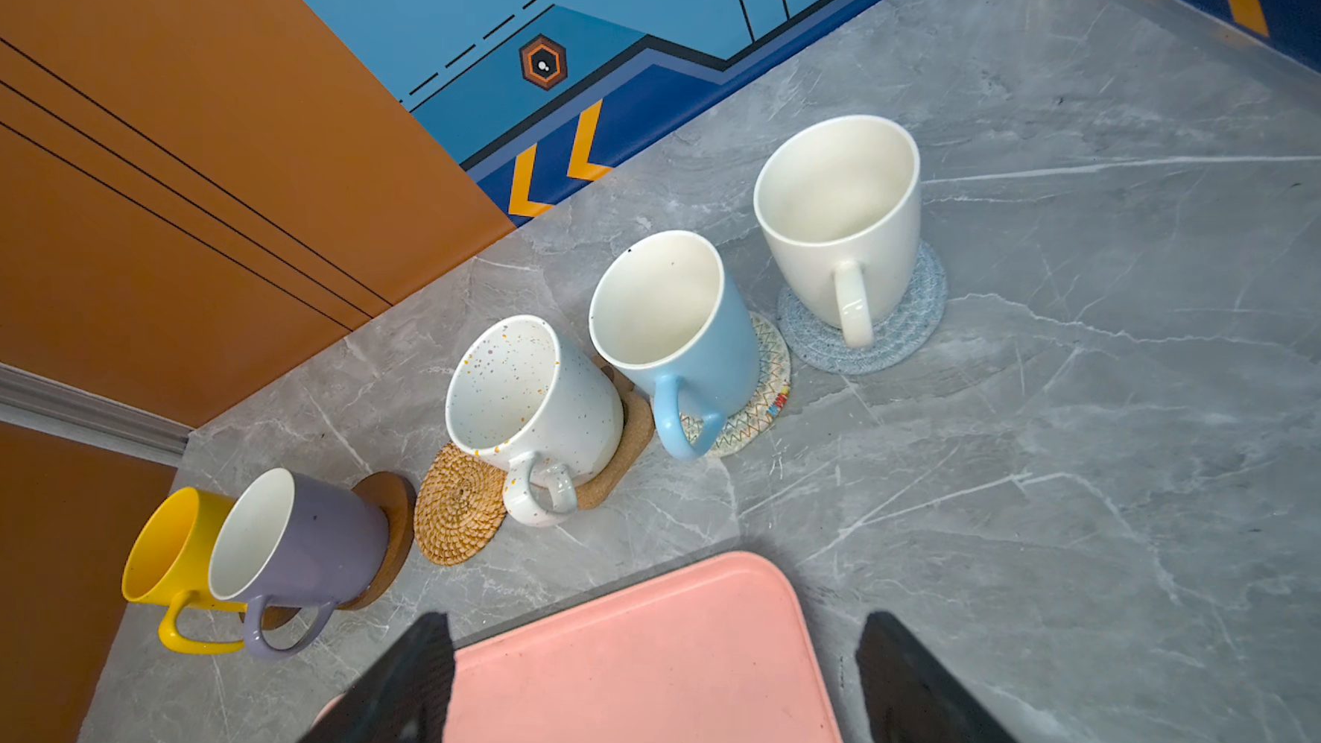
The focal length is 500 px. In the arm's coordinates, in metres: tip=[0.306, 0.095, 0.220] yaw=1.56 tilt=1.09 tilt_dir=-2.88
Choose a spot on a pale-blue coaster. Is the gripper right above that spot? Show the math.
Pale-blue coaster: at (816, 341)
Where the gripper would land: (847, 665)
Gap right in the image ≈ 0.015 m (measured parallel to the ground, though from here the point appears left of the landing spot)
Gap up in the image ≈ 0.175 m
Image right, in the arm's axes = (cos(yaw), sin(yaw)) = (cos(1.56), sin(1.56)) = (0.011, 1.000)
Image up, in the arm's axes = (-sin(yaw), cos(yaw)) = (-1.000, 0.011)
Move = gap right · image right + gap up · image up = 0.015 · (0.011, 1.000) + 0.175 · (-1.000, 0.011) = (-0.175, 0.017) m
New position = tip + move = (0.306, 0.095) + (-0.175, 0.017) = (0.131, 0.112) m
Length of the move = √((-0.175)² + 0.017²) = 0.176 m
Lined up (within 0.02 m)? 0.176 ≥ 0.02, so no
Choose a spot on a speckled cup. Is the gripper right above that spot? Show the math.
Speckled cup: at (562, 397)
Where the gripper would land: (847, 665)
Gap right in the image ≈ -0.123 m
Gap up in the image ≈ 0.130 m
Image right, in the arm's axes = (cos(yaw), sin(yaw)) = (cos(1.56), sin(1.56)) = (0.011, 1.000)
Image up, in the arm's axes = (-sin(yaw), cos(yaw)) = (-1.000, 0.011)
Move = gap right · image right + gap up · image up = -0.123 · (0.011, 1.000) + 0.130 · (-1.000, 0.011) = (-0.131, -0.122) m
New position = tip + move = (0.306, 0.095) + (-0.131, -0.122) = (0.175, -0.027) m
Length of the move = √((-0.131)² + (-0.122)²) = 0.179 m
Lined up (within 0.02 m)? 0.179 ≥ 0.02, so no
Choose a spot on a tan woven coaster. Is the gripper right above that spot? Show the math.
Tan woven coaster: at (458, 500)
Where the gripper would land: (847, 665)
Gap right in the image ≈ -0.290 m
Gap up in the image ≈ 0.118 m
Image right, in the arm's axes = (cos(yaw), sin(yaw)) = (cos(1.56), sin(1.56)) = (0.011, 1.000)
Image up, in the arm's axes = (-sin(yaw), cos(yaw)) = (-1.000, 0.011)
Move = gap right · image right + gap up · image up = -0.290 · (0.011, 1.000) + 0.118 · (-1.000, 0.011) = (-0.121, -0.289) m
New position = tip + move = (0.306, 0.095) + (-0.121, -0.289) = (0.185, -0.194) m
Length of the move = √((-0.121)² + (-0.289)²) = 0.313 m
Lined up (within 0.02 m)? 0.313 ≥ 0.02, so no
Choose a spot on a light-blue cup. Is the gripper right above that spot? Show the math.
Light-blue cup: at (672, 329)
Where the gripper would land: (847, 665)
Gap right in the image ≈ -0.071 m
Gap up in the image ≈ 0.184 m
Image right, in the arm's axes = (cos(yaw), sin(yaw)) = (cos(1.56), sin(1.56)) = (0.011, 1.000)
Image up, in the arm's axes = (-sin(yaw), cos(yaw)) = (-1.000, 0.011)
Move = gap right · image right + gap up · image up = -0.071 · (0.011, 1.000) + 0.184 · (-1.000, 0.011) = (-0.185, -0.069) m
New position = tip + move = (0.306, 0.095) + (-0.185, -0.069) = (0.121, 0.026) m
Length of the move = √((-0.185)² + (-0.069)²) = 0.197 m
Lined up (within 0.02 m)? 0.197 ≥ 0.02, so no
